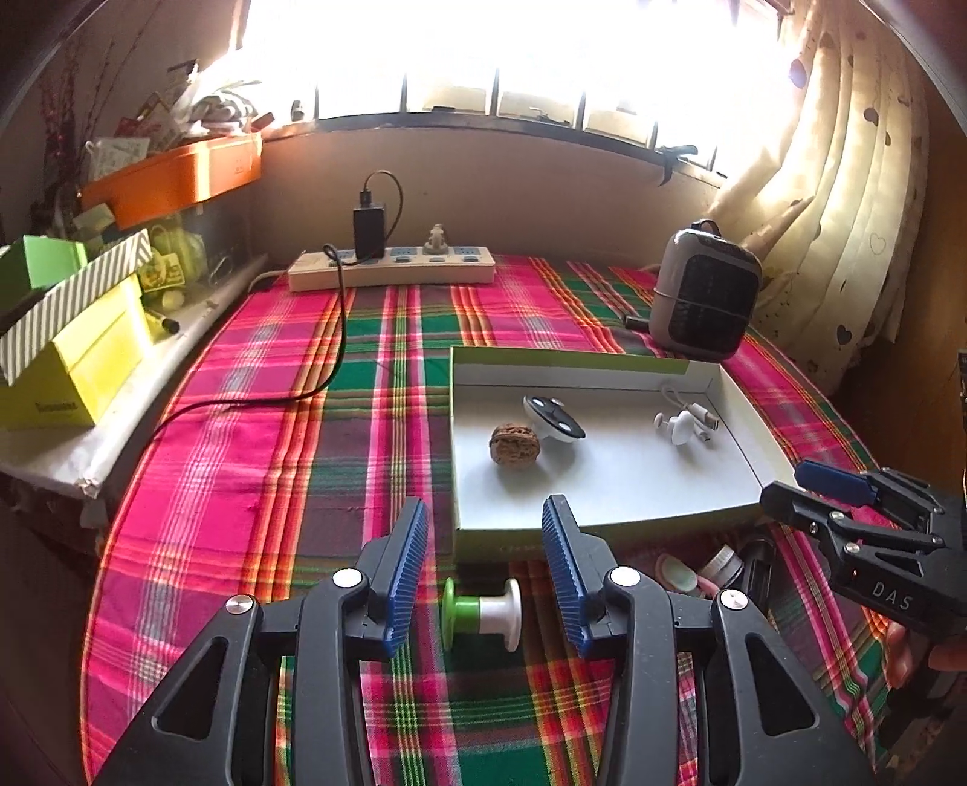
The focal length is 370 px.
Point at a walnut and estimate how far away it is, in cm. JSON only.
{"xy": [515, 446], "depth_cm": 21.3}
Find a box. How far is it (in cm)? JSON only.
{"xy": [633, 490], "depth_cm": 22.1}
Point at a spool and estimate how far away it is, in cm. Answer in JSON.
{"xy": [461, 612], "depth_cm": 13.7}
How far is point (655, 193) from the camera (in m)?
0.514
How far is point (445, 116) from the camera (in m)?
0.427
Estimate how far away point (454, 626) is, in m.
0.129
